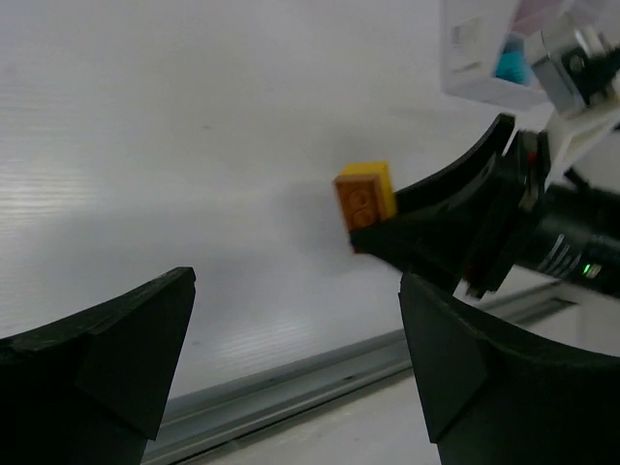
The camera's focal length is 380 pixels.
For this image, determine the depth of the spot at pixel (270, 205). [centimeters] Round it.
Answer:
38 cm
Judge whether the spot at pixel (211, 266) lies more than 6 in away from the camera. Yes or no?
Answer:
yes
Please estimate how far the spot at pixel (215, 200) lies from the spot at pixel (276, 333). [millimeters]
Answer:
148 mm
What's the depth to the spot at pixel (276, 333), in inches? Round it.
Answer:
15 in
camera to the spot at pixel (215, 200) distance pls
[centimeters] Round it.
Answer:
35 cm
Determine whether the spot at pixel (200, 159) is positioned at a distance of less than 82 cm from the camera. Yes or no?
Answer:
yes
